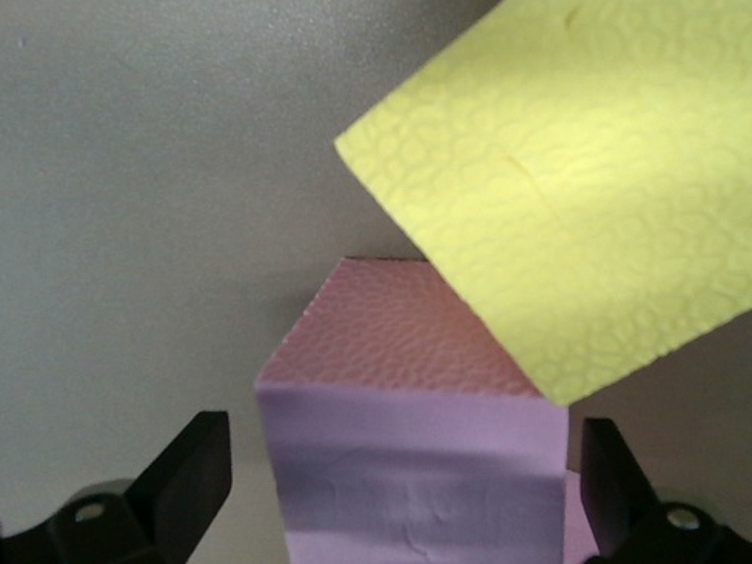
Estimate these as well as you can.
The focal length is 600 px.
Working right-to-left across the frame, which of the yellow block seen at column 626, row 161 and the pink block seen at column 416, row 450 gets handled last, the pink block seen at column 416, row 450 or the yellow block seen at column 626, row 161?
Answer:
The pink block.
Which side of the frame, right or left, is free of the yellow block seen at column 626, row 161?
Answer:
Left.
